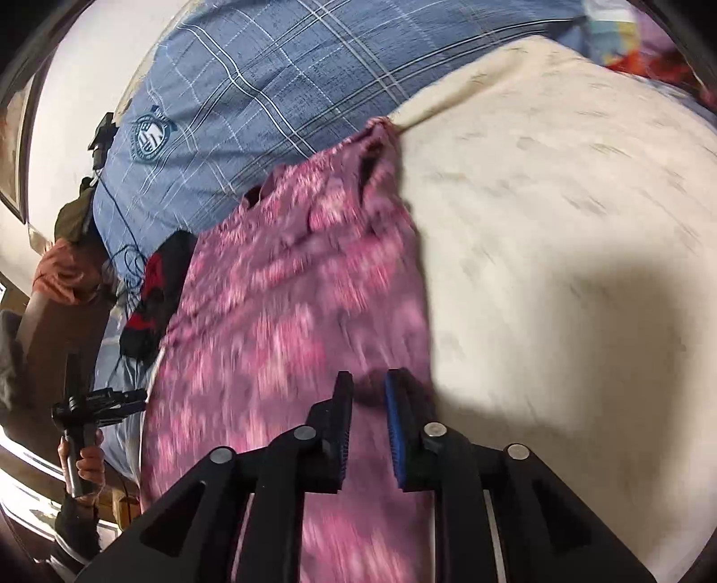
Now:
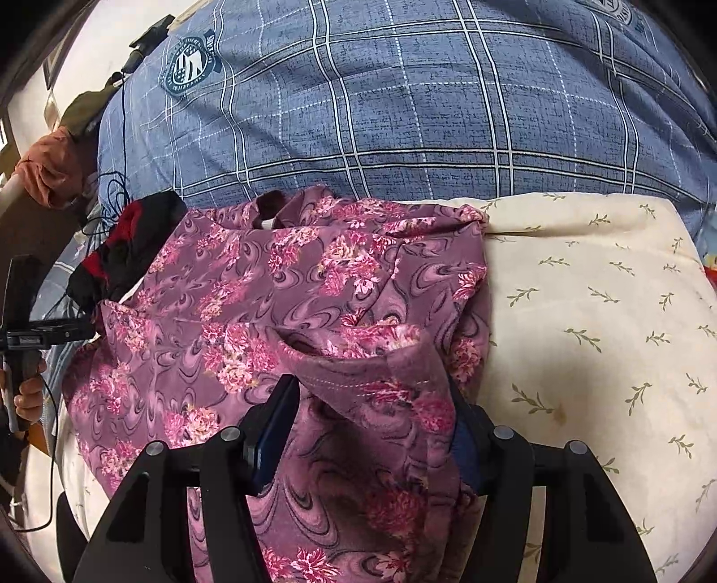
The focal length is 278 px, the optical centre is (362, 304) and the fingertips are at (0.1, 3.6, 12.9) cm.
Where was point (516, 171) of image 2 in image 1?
[401, 83]
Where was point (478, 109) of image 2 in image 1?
[352, 61]
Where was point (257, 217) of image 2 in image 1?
[249, 206]
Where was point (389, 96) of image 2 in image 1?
[295, 86]
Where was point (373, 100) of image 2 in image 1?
[288, 93]
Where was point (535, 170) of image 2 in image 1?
[413, 75]
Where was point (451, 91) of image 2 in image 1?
[329, 61]
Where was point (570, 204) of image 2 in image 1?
[450, 81]
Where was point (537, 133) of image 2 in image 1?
[399, 52]
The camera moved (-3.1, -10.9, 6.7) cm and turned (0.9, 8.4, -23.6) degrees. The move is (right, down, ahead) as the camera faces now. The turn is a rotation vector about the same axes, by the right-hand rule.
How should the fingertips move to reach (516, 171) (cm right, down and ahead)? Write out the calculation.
Same point in image 1: (401, 83)
Lens distortion: too large to triangulate
Estimated depth: about 21.3 cm
Right of the camera: about 14.8 cm
Down from the camera: about -12.6 cm
Offset = (right, down, depth) - fingertips = (14.8, -12.6, 21.3) - (0.1, 3.6, 12.9) = (14.7, -16.2, 8.4) cm
Would closing now pinch that exact spot? no
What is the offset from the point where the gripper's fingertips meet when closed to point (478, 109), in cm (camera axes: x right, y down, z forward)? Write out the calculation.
Same point in image 1: (352, 61)
Lens distortion: too large to triangulate
Estimated depth: about 19.2 cm
Right of the camera: about 10.7 cm
Down from the camera: about -18.0 cm
Offset = (right, down, depth) - fingertips = (10.7, -18.0, 19.2) - (0.1, 3.6, 12.9) = (10.6, -21.6, 6.3) cm
Would closing now pinch that exact spot? no
